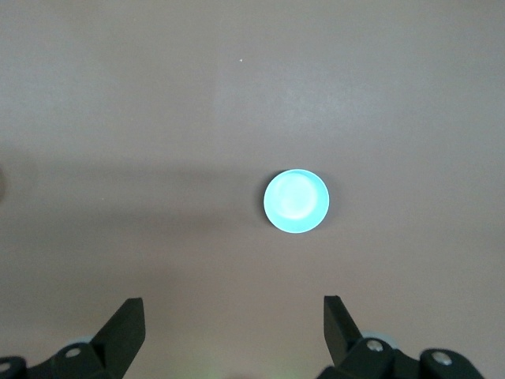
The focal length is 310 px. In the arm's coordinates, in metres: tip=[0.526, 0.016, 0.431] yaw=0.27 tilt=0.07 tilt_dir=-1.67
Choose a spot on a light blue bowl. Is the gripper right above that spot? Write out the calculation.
Light blue bowl: at (297, 197)
Where the gripper would land: (252, 181)
Error right in the image ≈ 0.086 m
Error up in the image ≈ -0.030 m
Image right, in the arm's axes = (cos(yaw), sin(yaw)) = (cos(0.27), sin(0.27)) = (0.964, 0.267)
Image up, in the arm's axes = (-sin(yaw), cos(yaw)) = (-0.267, 0.964)
Move = error right × image right + error up × image up = 0.086 × (0.964, 0.267) + (-0.030) × (-0.267, 0.964) = (0.091, -0.006) m
Target = tip + move = (0.526, 0.016) + (0.091, -0.006) = (0.617, 0.010) m
Distance to move = √(0.091² + (-0.006)²) = 0.091 m
Lined up (within 0.02 m)? 0.091 ≥ 0.02, so no
